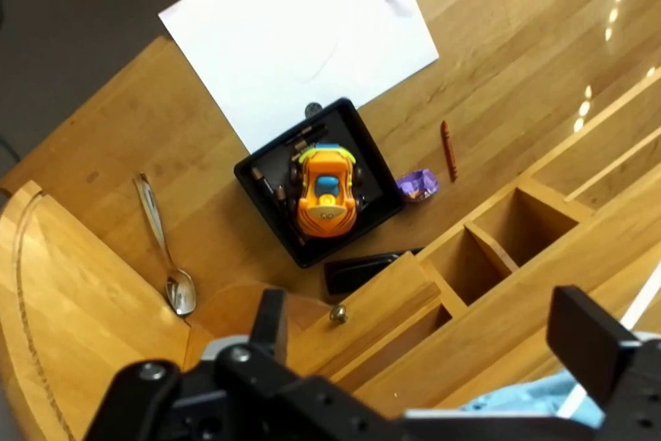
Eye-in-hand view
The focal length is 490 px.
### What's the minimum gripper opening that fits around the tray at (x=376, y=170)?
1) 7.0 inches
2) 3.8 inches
1

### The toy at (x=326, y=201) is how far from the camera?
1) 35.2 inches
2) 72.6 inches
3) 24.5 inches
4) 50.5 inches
3

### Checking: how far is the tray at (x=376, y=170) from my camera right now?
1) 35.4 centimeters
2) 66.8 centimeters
2

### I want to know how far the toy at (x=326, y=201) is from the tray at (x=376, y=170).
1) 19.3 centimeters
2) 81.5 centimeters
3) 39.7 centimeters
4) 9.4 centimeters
4

